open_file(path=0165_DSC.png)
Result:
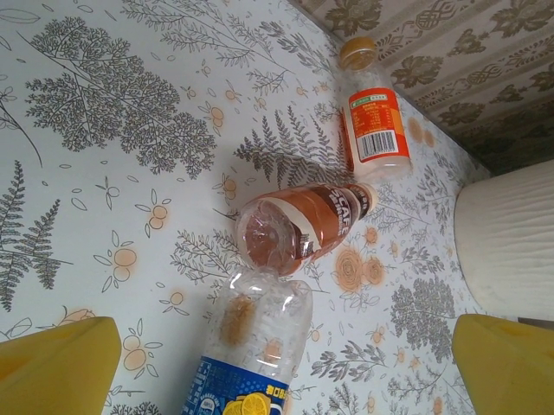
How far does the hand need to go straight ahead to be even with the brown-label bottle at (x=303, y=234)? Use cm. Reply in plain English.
About 12.0 cm along the axis.
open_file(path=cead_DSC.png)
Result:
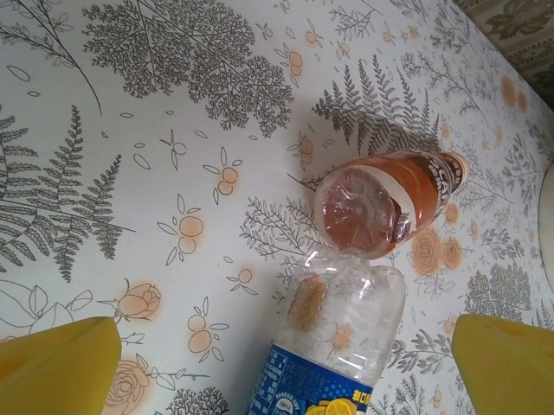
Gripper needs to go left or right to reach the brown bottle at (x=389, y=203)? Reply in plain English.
My answer: right.
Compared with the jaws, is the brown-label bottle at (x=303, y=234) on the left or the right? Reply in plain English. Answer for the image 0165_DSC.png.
Looks like right.
